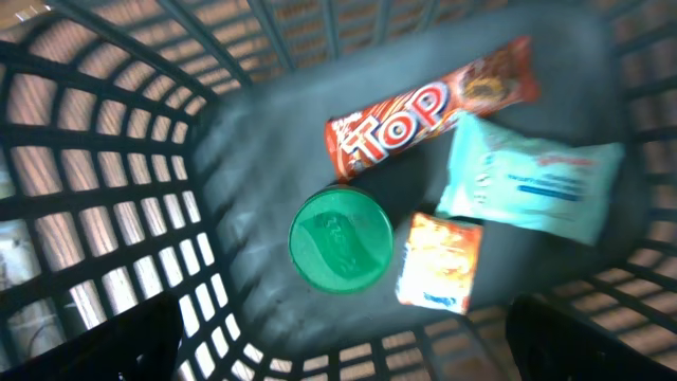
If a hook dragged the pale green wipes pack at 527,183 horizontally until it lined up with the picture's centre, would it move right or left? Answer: left
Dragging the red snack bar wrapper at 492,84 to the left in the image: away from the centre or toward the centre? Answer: toward the centre
